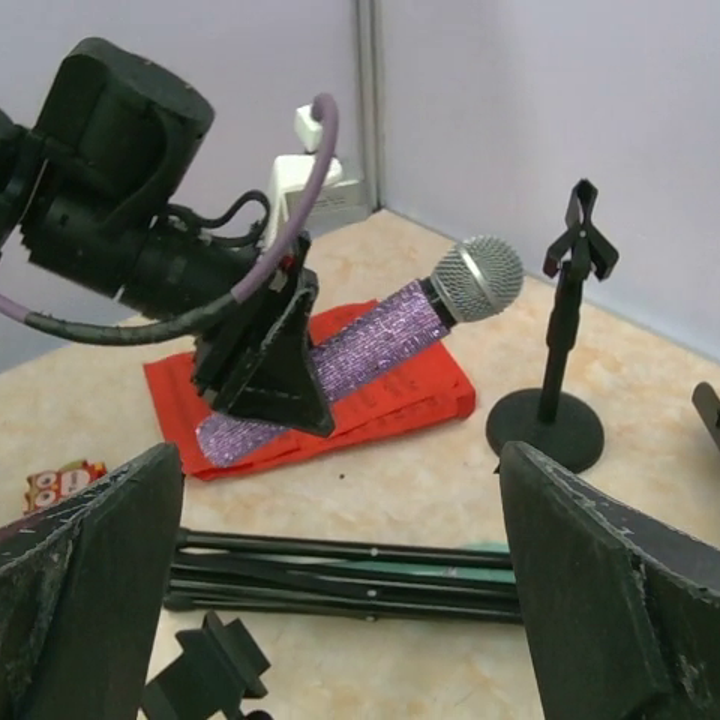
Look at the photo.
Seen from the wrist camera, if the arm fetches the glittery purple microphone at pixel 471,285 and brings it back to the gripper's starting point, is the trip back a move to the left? Yes.
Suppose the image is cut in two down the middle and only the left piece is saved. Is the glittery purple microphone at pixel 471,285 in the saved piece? No.
